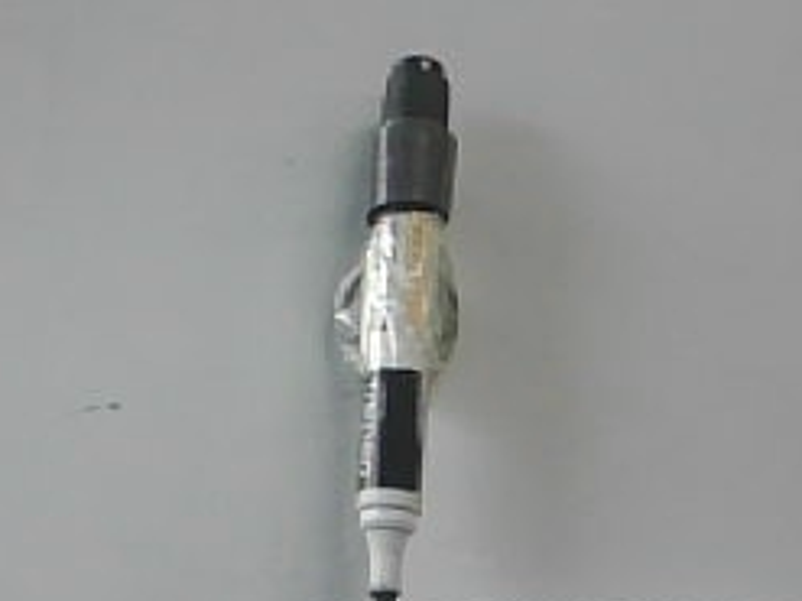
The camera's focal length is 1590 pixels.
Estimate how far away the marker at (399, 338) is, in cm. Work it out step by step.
True size ≈ 12.7 cm
Edge pixels: (399, 60), (399, 592)
Apparent size = 592 − 60 = 532 px
Depth = focal length × true size / apparent size = 1590 × 12.7 / 532 = 38.0 cm
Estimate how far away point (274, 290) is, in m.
0.387
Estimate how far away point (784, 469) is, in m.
0.384
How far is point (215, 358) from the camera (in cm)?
38.3
